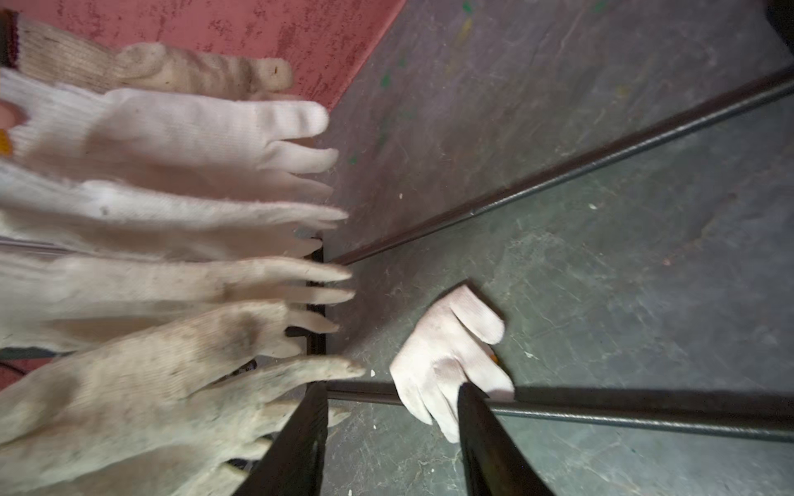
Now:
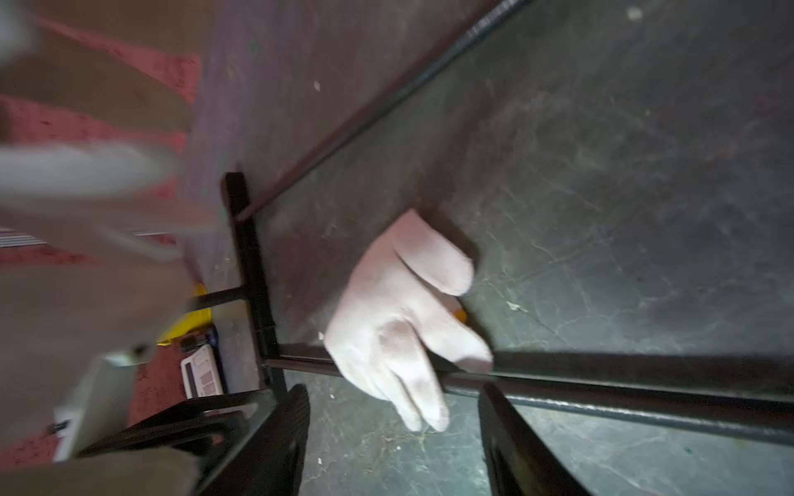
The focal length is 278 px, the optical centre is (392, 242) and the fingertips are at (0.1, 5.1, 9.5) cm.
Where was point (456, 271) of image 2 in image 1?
[493, 328]
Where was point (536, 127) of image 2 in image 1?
[545, 250]
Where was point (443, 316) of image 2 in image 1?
[482, 357]
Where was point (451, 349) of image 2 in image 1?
[486, 380]
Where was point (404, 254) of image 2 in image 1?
[458, 313]
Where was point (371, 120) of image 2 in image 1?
[440, 225]
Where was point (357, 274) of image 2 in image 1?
[423, 323]
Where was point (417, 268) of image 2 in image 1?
[467, 323]
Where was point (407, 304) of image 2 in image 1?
[457, 347]
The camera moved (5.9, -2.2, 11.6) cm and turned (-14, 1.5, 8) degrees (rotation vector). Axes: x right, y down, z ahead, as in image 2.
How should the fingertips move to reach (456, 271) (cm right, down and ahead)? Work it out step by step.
In image 1: (493, 328)
Lens distortion: small
Corrected for the turn = (493, 328) rotated by (14, -1.5, -8) degrees = (487, 244)
Disparity in x = 487 - 456 = 31 px
Pixels from centre = 487 - 392 = 95 px
Depth = (focal length · move right - pixels from centre · move ahead) / disparity = (278 · 5.9 - 95 · 11.6) / 31 = (1640.2 - 1102) / 31 = 538.2 / 31 = 17.4 cm
Right of the camera = (x - centre x) · depth / focal length = (456 - 392) · 17.4 / 278 = 4.0 cm
Down from the camera = (y - centre y) · depth / focal length = (271 - 242) · 17.4 / 278 = 1.8 cm
From the fingertips = (right, down, depth) - fingertips = (4.0, 1.8, 17.4) - (0.1, 5.1, 9.5) = (3.9, -3.3, 7.9) cm
Between the fingers? no
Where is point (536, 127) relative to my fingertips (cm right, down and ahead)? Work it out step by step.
In image 1: (545, 250)
Lens distortion: small, but non-square pixels can throw off triangulation
Estimated depth ≈ 14.8 cm
Right of the camera ≈ 7.7 cm
Down from the camera ≈ -5.7 cm
From the fingertips = (right, down, depth) - fingertips = (7.7, -5.7, 14.8) - (0.1, 5.1, 9.5) = (7.6, -10.8, 5.3) cm
Between the fingers? no
